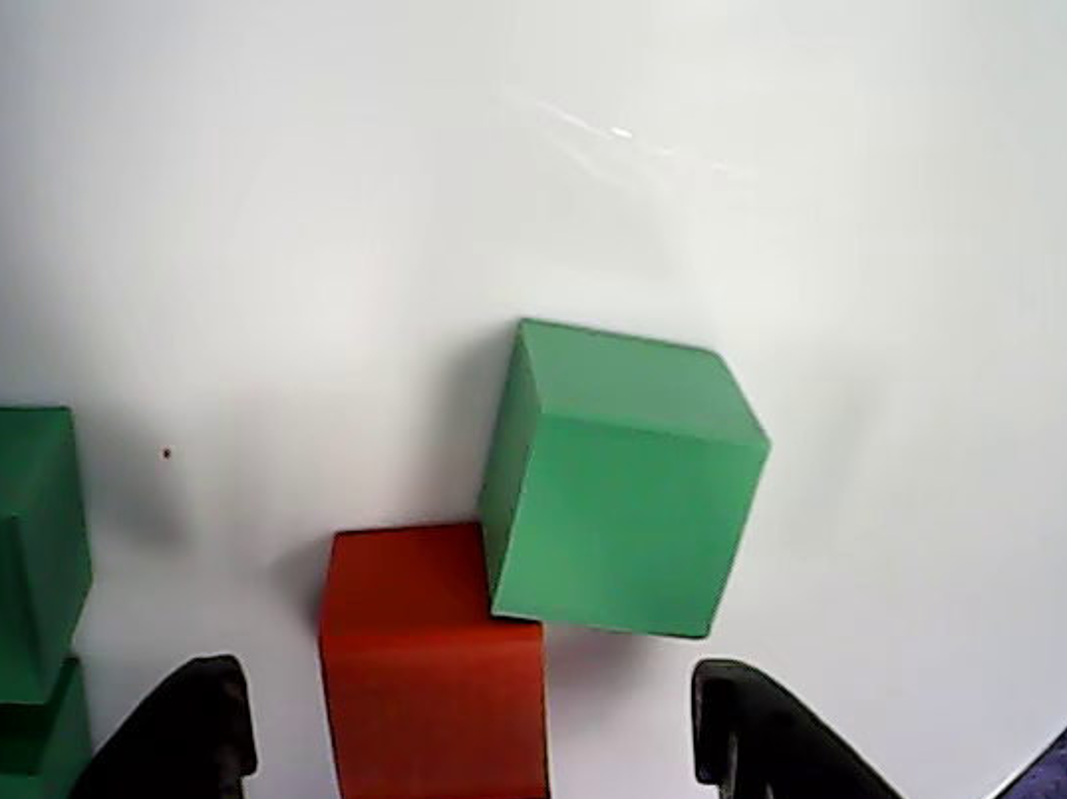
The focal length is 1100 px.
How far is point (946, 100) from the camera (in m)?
0.101
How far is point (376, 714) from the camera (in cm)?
10.1
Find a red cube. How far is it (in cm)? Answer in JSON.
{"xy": [430, 680], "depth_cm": 10.1}
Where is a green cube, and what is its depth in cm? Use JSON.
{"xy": [628, 448], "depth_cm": 9.3}
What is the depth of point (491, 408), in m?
0.112
